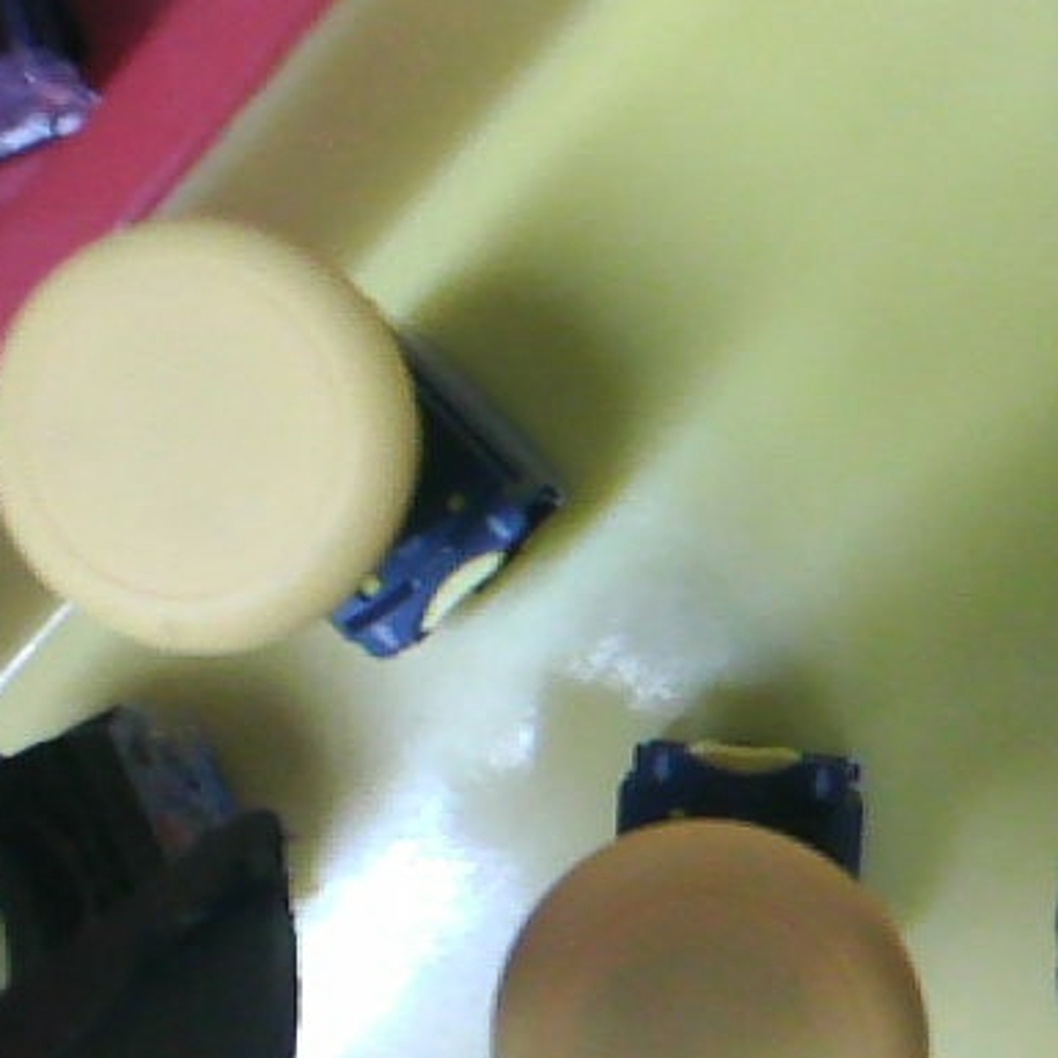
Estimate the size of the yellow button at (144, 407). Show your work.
Physical size ≈ 3.9 cm
Opposite edges: (5, 338), (394, 533)
Apparent size = √((394 − 5)² + (533 − 338)²) = 435 px
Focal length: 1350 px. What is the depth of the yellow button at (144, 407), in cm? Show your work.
Depth = focal length × physical size ÷ apparent size = 1350 × 3.9 ÷ 435 = 12.1 cm
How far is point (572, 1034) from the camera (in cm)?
11.6
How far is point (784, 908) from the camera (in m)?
0.115
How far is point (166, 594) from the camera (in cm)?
12.2
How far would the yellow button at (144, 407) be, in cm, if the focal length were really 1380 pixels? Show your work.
Depth = focal length × physical size ÷ apparent size = 1380 × 3.9 ÷ 435 = 12.4 cm
